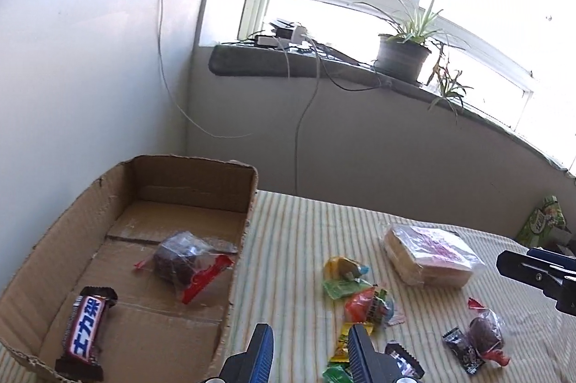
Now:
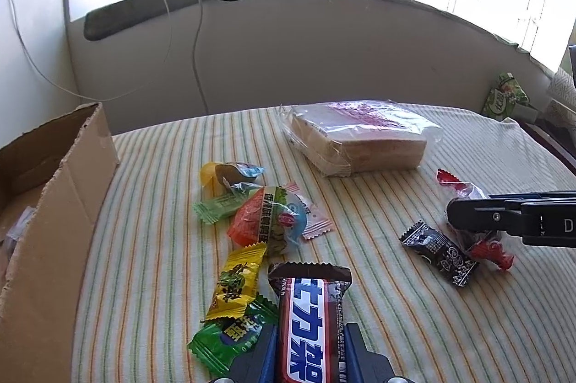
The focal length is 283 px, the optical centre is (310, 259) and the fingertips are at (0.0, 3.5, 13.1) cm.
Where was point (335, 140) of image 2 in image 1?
[420, 264]
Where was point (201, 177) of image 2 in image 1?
[326, 261]
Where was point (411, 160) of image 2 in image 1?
[460, 282]
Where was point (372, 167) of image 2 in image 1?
[434, 284]
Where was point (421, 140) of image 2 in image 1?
[469, 270]
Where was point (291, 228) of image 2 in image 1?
[385, 316]
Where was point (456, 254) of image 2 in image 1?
[473, 353]
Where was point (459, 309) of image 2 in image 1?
out of view
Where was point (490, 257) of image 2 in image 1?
[494, 359]
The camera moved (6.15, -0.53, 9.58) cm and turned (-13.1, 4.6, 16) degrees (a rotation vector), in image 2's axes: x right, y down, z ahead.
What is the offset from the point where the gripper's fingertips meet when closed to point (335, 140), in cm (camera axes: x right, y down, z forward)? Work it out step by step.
Same point in image 1: (420, 264)
Lens distortion: too large to triangulate
Estimated depth ≈ 17.7 cm
Right of the camera ≈ 1.7 cm
Down from the camera ≈ -8.0 cm
Offset = (right, down, depth) - fingertips = (1.7, -8.0, 17.7) - (0.0, 3.5, 13.1) = (1.7, -11.5, 4.6) cm
Between the fingers? no
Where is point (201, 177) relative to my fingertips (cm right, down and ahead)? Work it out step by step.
Same point in image 1: (326, 261)
Lens distortion: too large to triangulate
Estimated depth ≈ 17.9 cm
Right of the camera ≈ -7.5 cm
Down from the camera ≈ -5.7 cm
Offset = (right, down, depth) - fingertips = (-7.5, -5.7, 17.9) - (0.0, 3.5, 13.1) = (-7.5, -9.2, 4.8) cm
Between the fingers? no
